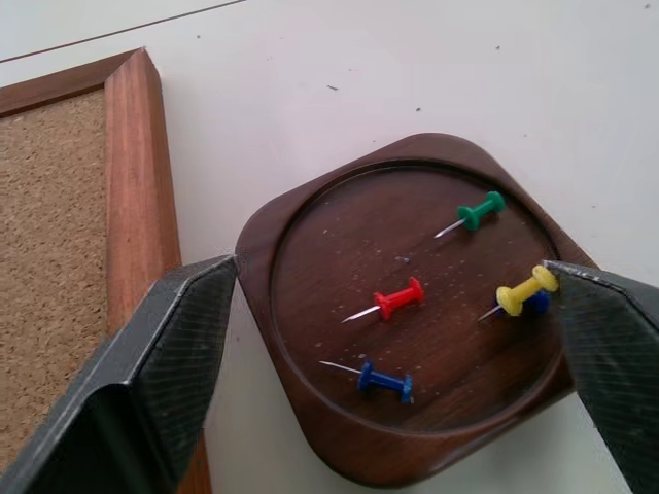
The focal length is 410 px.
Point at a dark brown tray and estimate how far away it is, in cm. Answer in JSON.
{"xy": [309, 437], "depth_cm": 10.2}
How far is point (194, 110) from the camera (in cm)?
17.3
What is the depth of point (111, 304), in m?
0.123
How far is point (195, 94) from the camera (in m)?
0.178
